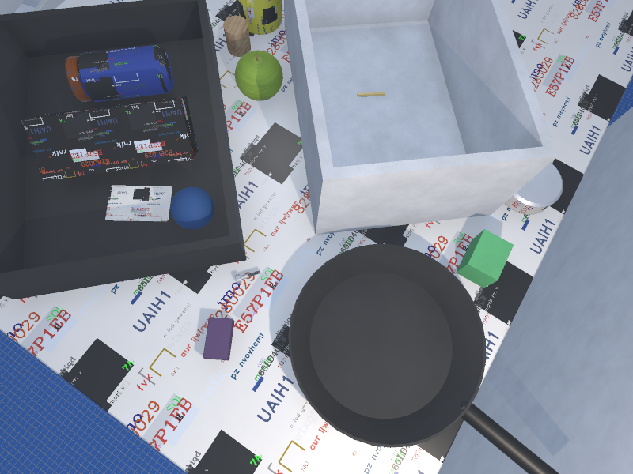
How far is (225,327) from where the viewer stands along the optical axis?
1.773 feet

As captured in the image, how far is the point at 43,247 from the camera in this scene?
0.58m

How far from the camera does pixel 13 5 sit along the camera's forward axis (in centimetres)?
102.8

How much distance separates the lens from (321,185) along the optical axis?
46.4 centimetres

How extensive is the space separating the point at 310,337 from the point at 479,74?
42.4 centimetres

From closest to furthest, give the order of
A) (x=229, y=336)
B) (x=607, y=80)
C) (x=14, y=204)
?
1. (x=229, y=336)
2. (x=14, y=204)
3. (x=607, y=80)

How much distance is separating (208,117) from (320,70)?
0.20 meters

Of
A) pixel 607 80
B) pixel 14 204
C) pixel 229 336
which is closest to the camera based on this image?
pixel 229 336

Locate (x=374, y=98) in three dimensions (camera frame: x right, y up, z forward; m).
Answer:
(0.092, 0.221, 0.686)

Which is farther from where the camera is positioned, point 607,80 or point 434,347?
point 607,80

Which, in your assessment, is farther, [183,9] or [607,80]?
[607,80]

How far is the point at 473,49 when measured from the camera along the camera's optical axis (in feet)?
1.97

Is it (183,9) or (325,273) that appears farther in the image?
(183,9)

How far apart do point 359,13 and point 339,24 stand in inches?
1.49

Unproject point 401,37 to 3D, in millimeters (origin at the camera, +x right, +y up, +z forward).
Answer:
(144, 338, 730)

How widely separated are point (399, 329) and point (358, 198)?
0.608ft

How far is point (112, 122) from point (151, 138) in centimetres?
4.9

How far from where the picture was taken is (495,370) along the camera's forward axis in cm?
110.3

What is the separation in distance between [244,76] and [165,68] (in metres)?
0.11

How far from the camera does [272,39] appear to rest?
2.359 ft

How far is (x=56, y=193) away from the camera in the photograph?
0.61 meters

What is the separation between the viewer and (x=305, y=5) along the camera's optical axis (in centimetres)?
52.5

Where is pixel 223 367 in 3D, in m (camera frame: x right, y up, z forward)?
(-0.117, -0.165, 0.543)
